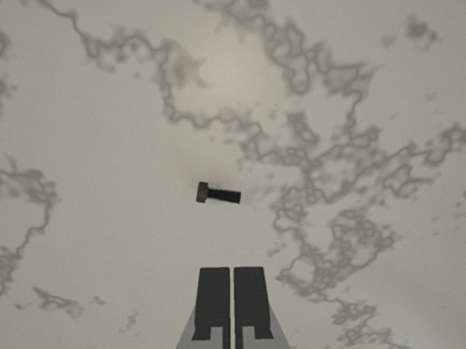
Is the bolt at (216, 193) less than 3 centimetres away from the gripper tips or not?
no
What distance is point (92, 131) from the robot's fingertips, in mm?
115
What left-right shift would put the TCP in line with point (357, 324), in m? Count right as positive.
0.098
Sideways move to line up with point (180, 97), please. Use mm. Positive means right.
-26
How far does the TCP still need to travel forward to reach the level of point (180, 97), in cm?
8.3
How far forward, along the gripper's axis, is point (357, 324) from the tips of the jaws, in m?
0.078
